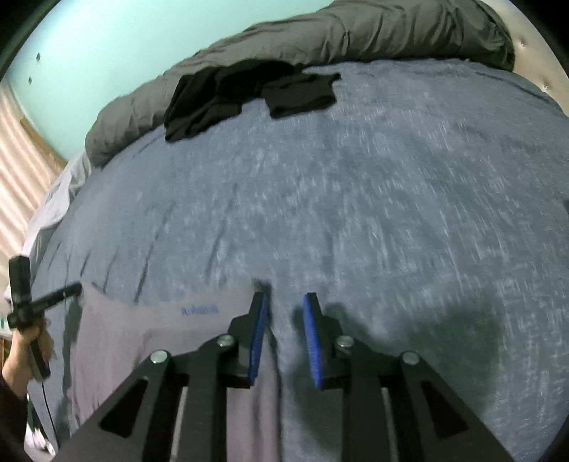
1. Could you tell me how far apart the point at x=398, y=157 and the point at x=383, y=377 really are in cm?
20.8
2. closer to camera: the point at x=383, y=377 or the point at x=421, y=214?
point at x=383, y=377
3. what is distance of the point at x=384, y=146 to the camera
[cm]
20.9
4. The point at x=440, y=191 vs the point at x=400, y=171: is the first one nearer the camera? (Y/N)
Y
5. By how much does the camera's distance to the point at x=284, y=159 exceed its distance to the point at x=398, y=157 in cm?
5.9
